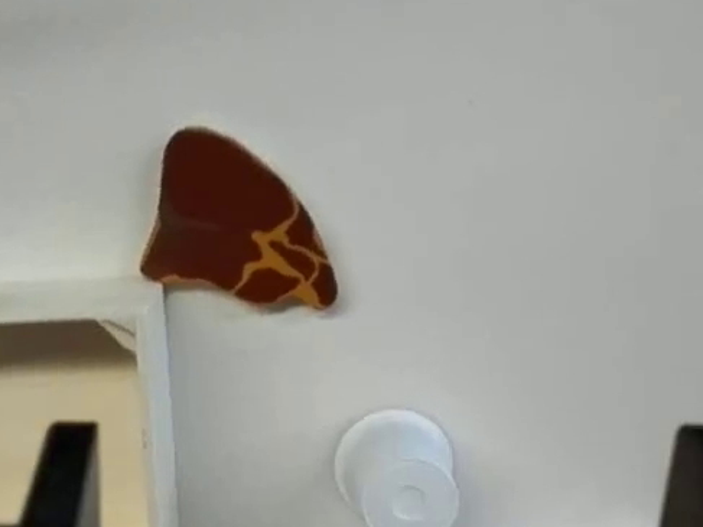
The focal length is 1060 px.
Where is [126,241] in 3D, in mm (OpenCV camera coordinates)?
(-94, -9, 436)

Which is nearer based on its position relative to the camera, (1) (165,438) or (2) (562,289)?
(1) (165,438)

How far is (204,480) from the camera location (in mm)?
454

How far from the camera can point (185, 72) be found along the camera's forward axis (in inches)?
16.80

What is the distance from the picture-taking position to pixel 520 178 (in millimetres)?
442

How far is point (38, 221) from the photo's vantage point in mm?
432

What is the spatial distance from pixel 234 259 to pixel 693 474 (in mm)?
286

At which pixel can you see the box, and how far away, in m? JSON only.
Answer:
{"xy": [0, 305], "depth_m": 0.388}

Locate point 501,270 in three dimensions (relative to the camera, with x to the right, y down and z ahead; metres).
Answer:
(0.059, 0.004, 0.448)

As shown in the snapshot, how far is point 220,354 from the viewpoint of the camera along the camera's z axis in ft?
1.463

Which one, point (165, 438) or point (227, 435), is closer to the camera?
point (165, 438)

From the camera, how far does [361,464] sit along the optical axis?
0.428m

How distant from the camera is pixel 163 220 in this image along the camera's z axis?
1.386 ft

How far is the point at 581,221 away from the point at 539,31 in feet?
0.251

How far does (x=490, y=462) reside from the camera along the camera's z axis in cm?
46.1

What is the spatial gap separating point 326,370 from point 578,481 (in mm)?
117

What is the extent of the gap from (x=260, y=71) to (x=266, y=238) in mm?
67
